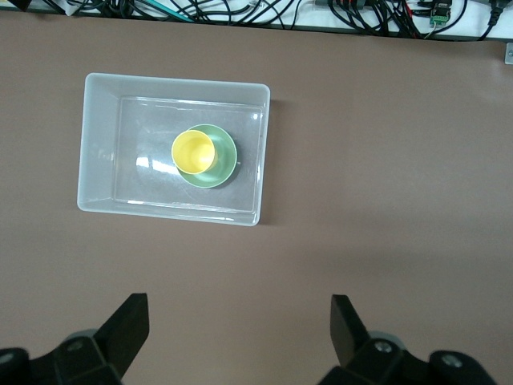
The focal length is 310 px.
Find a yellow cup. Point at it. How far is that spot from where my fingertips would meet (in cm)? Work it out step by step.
Where the fingertips would meet: pixel (239, 313), depth ≈ 16.4 cm
Yellow cup: pixel (193, 150), depth ≈ 57.1 cm
Ahead = object depth - fingertip depth = 57.1 - 16.4 = 40.7 cm
Right of the fingertips ≈ -11.0 cm
Down from the fingertips ≈ -14.6 cm
Distance = sqrt(ahead^2 + right^2 + down^2) = sqrt(40.7^2 + (-11.0)^2 + (-14.6)^2) = 44.6 cm
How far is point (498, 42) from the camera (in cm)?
60.5
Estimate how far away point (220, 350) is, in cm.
64.1
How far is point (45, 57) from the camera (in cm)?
63.7
